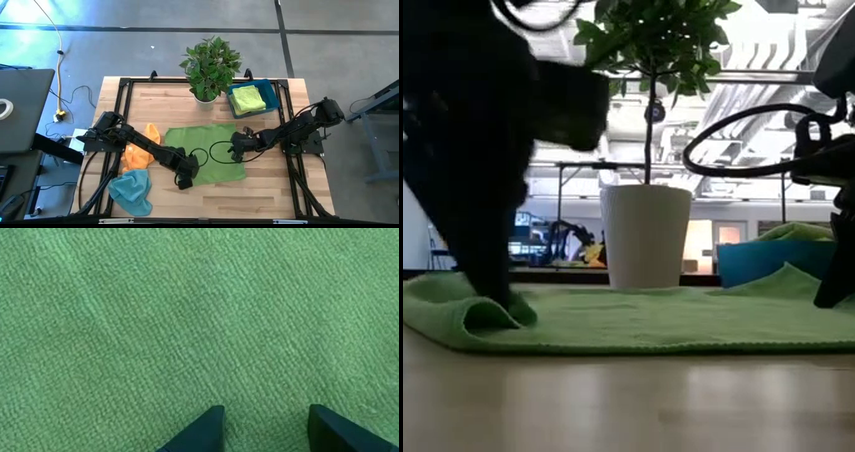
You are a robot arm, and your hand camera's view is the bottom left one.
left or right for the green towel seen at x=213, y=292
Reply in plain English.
In the photo, the green towel seen at x=213, y=292 is found to the left of the gripper.

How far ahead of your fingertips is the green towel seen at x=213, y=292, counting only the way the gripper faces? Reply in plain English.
Along the gripper's pointing direction, the green towel seen at x=213, y=292 lies ahead of the fingertips by 0.026 metres.

